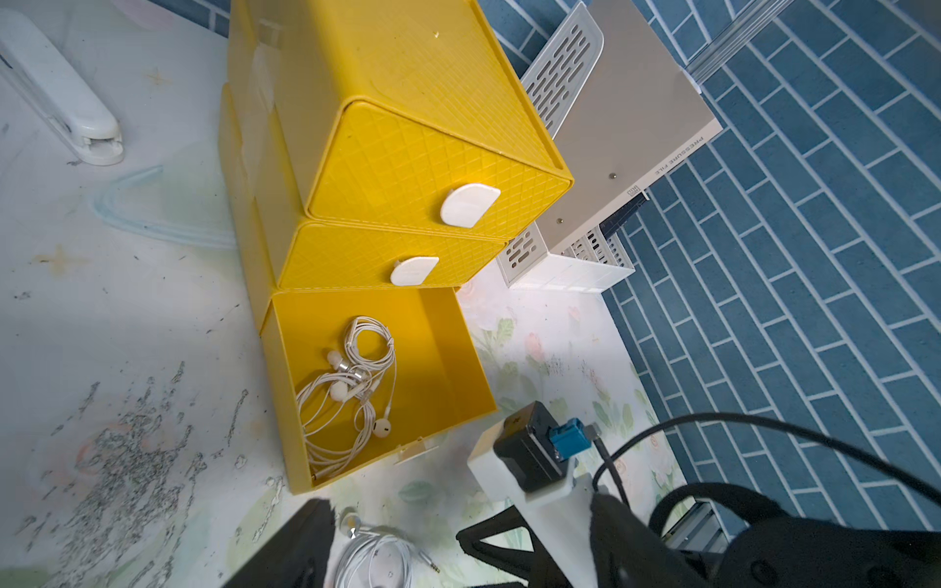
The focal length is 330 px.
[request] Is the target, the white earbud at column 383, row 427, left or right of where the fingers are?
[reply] left
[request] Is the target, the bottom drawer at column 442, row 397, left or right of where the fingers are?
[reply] left
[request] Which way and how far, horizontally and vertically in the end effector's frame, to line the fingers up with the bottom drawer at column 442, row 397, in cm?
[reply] left 1.9 cm, down 15.6 cm
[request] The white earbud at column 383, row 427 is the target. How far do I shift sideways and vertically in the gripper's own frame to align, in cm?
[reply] left 7.0 cm, down 13.6 cm
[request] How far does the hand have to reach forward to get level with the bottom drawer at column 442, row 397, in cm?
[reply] 22.9 cm
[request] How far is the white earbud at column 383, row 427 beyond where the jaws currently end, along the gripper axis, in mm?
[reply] 165 mm
